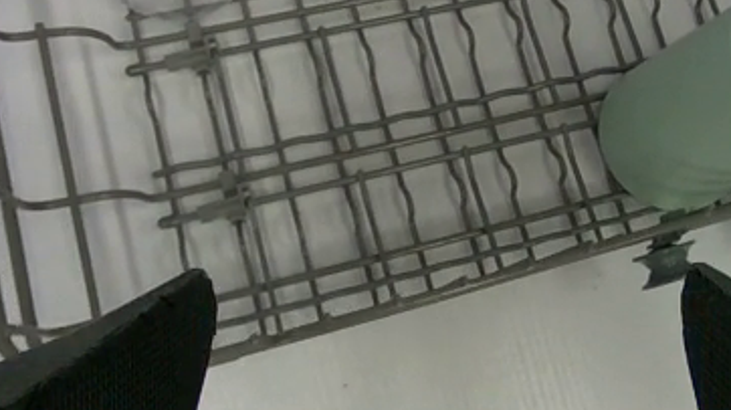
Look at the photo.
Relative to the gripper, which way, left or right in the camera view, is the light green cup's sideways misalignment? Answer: Right
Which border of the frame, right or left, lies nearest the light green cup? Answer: Right
